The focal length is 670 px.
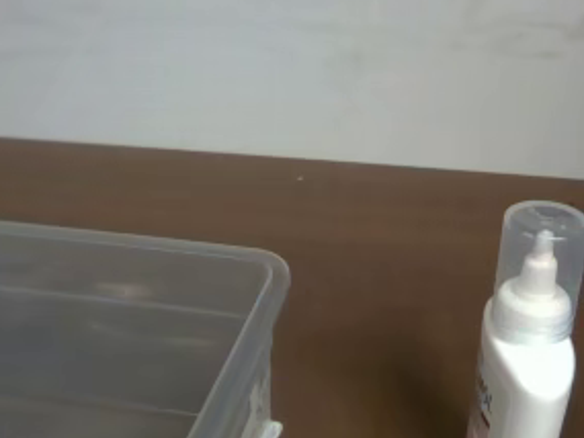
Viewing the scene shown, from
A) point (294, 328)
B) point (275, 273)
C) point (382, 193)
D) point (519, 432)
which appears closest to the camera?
point (519, 432)

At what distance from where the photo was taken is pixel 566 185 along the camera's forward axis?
1.910 ft

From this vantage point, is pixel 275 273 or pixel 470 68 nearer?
pixel 275 273

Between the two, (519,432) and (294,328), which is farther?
(294,328)

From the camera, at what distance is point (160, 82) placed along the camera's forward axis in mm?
643

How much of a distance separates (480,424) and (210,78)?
1.506 ft

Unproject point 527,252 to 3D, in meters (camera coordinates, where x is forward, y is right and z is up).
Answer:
(0.227, 0.084, -0.012)

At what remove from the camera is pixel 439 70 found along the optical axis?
579mm

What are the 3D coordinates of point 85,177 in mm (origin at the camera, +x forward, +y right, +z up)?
(615, -179, 36)

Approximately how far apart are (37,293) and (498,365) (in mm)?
214

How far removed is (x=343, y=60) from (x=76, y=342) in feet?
1.181

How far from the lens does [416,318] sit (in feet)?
1.355

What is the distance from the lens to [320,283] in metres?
0.451

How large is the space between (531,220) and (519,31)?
1.210 feet

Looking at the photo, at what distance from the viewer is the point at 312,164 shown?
63.2 cm

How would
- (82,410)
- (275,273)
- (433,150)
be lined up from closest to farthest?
(275,273) < (82,410) < (433,150)

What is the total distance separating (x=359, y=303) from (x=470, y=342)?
0.255ft

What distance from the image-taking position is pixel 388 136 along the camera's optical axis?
619 millimetres

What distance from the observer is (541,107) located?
0.574 m

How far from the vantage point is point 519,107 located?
578mm

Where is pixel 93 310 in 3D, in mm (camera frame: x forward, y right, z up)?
(324, -91, -43)

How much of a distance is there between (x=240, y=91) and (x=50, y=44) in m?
0.181

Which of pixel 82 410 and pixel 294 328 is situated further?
pixel 294 328
